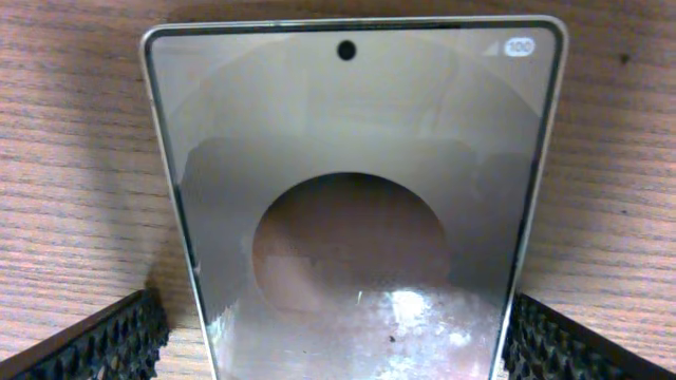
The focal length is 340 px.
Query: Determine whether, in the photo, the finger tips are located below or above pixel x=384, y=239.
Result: below
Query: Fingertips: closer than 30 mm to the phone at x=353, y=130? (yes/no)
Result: no
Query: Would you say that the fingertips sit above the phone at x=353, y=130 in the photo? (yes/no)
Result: no
